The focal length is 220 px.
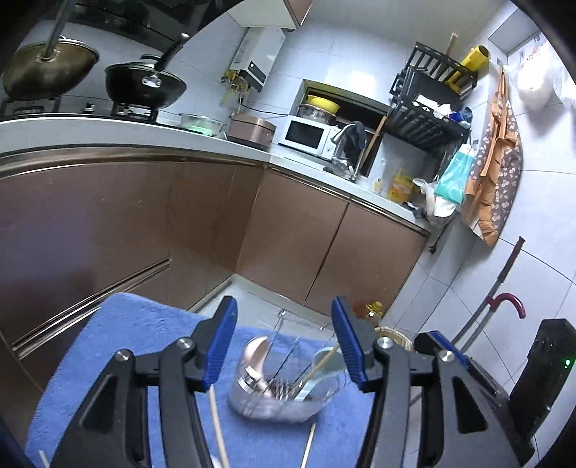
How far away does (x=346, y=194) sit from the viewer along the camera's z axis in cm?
98.9

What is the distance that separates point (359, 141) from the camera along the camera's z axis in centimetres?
119.4

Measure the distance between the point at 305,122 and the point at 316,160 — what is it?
0.30 m

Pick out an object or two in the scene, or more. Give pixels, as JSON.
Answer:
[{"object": "clear holder", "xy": [284, 391]}, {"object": "blue towel", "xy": [119, 345]}]

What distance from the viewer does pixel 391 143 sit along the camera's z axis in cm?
131.3

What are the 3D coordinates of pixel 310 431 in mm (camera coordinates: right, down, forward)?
(39, 300, 252)

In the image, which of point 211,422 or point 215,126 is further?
point 215,126

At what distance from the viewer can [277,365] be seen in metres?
0.25

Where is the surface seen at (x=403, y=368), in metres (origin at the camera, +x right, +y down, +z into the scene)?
(0.045, 0.048, 0.064)

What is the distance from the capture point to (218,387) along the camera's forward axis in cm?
28.5

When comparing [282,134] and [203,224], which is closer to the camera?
[203,224]

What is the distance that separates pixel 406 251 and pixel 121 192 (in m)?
1.13

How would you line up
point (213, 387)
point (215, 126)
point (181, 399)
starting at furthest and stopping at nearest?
point (215, 126) → point (213, 387) → point (181, 399)

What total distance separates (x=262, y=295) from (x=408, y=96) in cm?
133.6

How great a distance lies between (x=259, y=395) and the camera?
22.2cm

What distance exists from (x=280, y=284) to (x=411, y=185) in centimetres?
107.1

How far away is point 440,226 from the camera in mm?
792

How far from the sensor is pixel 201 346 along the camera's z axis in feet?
0.26
